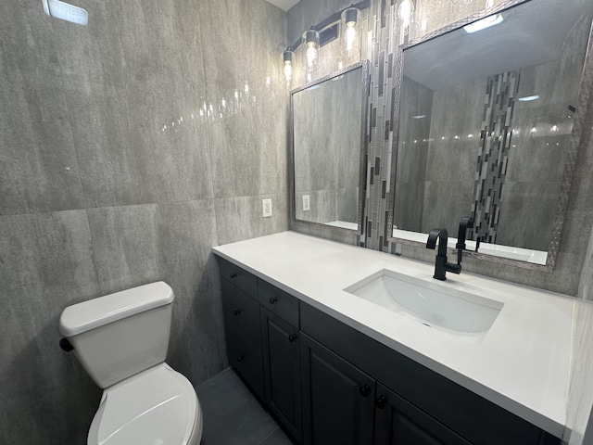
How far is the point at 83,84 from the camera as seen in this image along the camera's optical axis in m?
1.06

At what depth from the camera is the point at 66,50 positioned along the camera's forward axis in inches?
40.1

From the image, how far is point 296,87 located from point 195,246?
4.30ft

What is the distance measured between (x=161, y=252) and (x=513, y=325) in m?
1.56

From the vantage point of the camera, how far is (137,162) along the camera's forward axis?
1.22 m

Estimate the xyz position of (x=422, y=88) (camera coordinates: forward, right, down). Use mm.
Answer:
(1137, 602, -637)

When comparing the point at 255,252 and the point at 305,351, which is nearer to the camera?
the point at 305,351

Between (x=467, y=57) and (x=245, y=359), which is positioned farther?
(x=245, y=359)

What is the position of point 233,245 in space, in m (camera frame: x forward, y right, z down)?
(1.62, -0.43, 0.15)

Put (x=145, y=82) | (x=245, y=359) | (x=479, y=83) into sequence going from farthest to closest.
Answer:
1. (x=245, y=359)
2. (x=145, y=82)
3. (x=479, y=83)

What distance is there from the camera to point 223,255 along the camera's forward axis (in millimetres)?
1455

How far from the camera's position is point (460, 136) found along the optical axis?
1028mm

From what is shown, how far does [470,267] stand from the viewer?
3.51 ft

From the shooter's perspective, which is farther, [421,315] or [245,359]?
[245,359]

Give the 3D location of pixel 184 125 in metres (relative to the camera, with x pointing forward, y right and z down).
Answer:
(1.35, -0.63, -0.55)

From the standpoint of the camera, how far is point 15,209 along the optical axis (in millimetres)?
974

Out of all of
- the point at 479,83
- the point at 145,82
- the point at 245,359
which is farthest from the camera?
the point at 245,359

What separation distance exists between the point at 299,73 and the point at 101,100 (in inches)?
47.4

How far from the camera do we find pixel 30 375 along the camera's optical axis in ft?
3.49

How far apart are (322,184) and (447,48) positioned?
0.94 m

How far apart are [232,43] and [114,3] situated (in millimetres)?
589

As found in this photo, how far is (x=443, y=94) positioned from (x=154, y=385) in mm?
1851

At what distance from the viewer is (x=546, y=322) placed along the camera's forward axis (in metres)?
0.73
